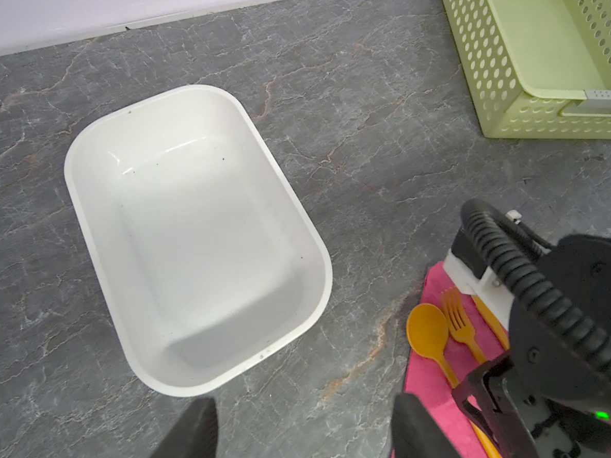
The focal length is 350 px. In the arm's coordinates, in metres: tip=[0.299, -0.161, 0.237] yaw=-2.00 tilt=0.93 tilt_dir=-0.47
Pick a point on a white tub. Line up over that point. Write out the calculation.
White tub: at (76, 172)
Going straight down, the gripper lands at: (278, 412)
Gap right in the picture ≈ -0.179 m
Gap up in the picture ≈ 0.172 m
Picture right, in the arm's axes = (cos(yaw), sin(yaw)) = (cos(-2.00), sin(-2.00)) = (-0.416, -0.909)
Picture up, in the arm's axes = (-sin(yaw), cos(yaw)) = (0.909, -0.416)
Move = gap right · picture right + gap up · picture up = -0.179 · (-0.416, -0.909) + 0.172 · (0.909, -0.416) = (0.231, 0.091) m
New position = tip + move = (0.299, -0.161) + (0.231, 0.091) = (0.530, -0.070) m
Length of the move = √(0.231² + 0.091²) = 0.248 m
Lined up before the move (within 0.02 m)? 0.248 ≥ 0.02, so no
